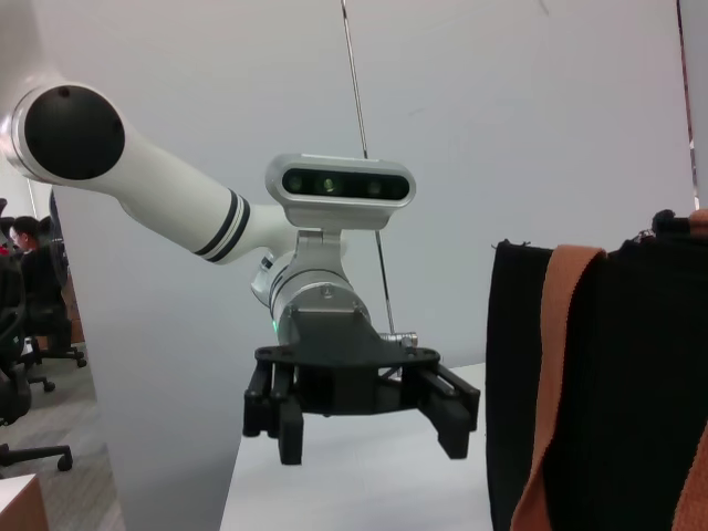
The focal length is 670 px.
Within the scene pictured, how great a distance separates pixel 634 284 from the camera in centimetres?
32.3

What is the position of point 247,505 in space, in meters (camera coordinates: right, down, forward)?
(-0.101, 0.209, 0.593)

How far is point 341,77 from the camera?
821 mm

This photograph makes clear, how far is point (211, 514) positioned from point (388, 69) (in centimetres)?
62.5

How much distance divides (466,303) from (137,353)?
0.43 metres

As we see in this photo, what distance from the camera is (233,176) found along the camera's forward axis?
0.83 metres

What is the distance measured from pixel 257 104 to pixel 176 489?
51.3cm

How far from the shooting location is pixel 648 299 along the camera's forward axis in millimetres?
315

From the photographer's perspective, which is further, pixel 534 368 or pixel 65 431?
pixel 65 431

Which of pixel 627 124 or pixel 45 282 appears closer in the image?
pixel 627 124

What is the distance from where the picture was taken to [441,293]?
865 mm

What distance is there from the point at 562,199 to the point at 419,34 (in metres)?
0.27

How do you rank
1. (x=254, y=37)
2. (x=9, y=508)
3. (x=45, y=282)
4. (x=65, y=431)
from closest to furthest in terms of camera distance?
1. (x=254, y=37)
2. (x=9, y=508)
3. (x=65, y=431)
4. (x=45, y=282)

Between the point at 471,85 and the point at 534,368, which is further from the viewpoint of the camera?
the point at 471,85

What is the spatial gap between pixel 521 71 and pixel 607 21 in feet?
0.40

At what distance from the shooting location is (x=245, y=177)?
2.716 ft

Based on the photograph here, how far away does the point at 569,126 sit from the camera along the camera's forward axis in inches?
33.47

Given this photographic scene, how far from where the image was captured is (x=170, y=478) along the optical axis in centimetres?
89.3

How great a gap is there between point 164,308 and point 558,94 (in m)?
0.57

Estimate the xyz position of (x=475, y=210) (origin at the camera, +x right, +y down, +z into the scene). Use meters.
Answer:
(0.145, -0.072, 0.854)

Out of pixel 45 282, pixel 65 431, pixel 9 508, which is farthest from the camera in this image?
pixel 45 282

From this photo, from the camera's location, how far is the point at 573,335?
0.35 metres

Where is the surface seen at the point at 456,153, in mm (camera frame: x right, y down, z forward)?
(119, -143, 843)
